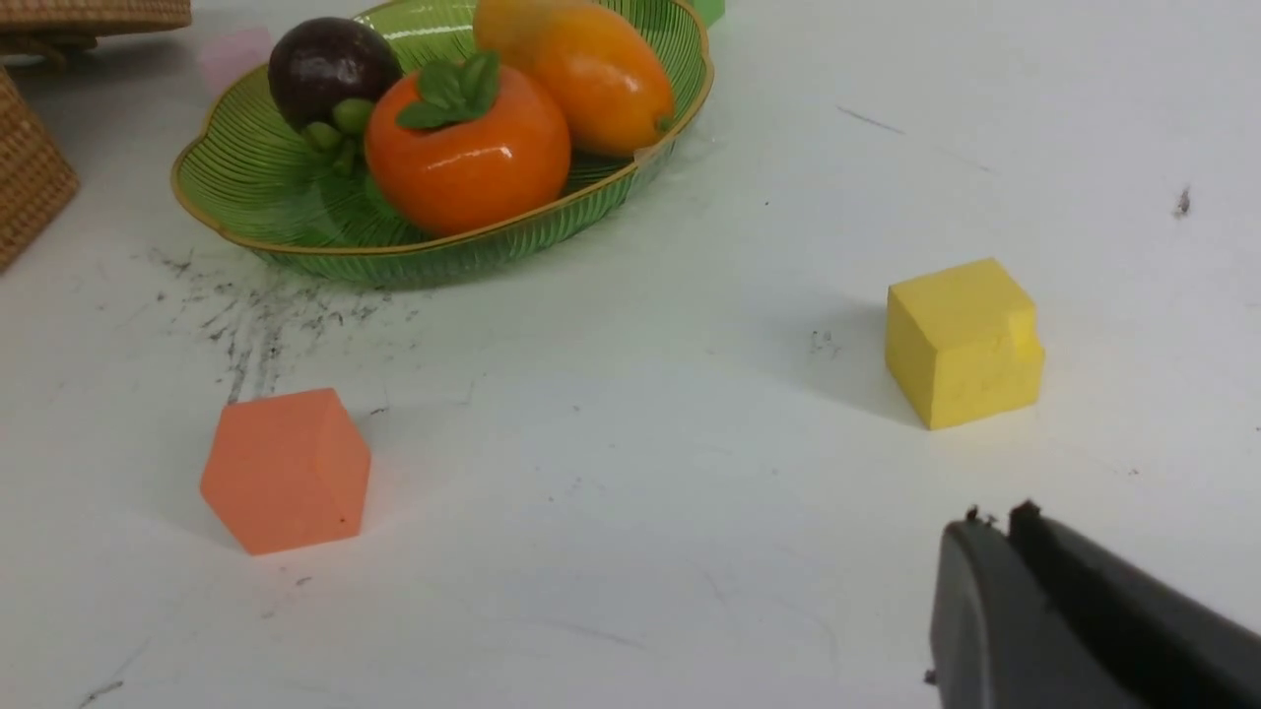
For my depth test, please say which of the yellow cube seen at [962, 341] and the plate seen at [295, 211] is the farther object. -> The plate.
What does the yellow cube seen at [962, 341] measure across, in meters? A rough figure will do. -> 0.05 m.
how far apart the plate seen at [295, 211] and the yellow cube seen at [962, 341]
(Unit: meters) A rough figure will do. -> 0.31 m.
